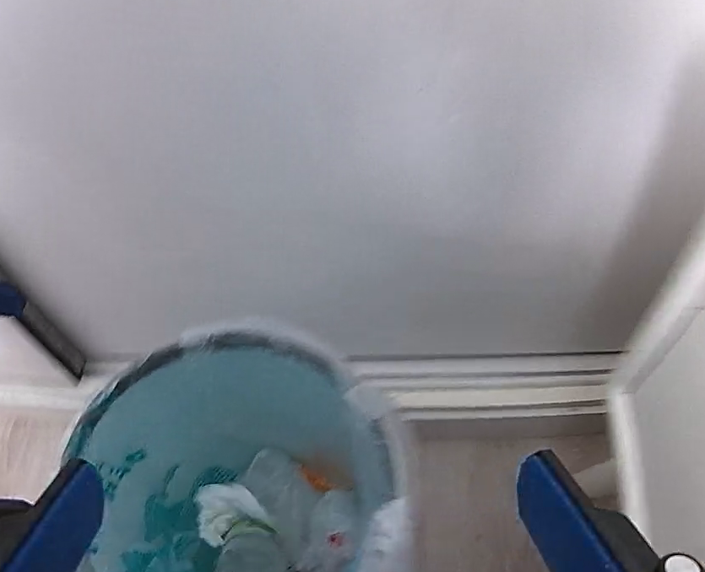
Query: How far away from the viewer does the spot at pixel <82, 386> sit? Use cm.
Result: 58.5 cm
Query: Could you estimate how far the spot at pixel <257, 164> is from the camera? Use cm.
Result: 35.7 cm
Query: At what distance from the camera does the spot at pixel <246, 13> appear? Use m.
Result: 0.264 m
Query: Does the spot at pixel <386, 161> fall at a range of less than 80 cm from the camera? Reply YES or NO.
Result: YES
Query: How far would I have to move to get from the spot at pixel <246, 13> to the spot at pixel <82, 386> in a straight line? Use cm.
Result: 51.3 cm
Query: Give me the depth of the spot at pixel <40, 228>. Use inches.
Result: 15.9 in
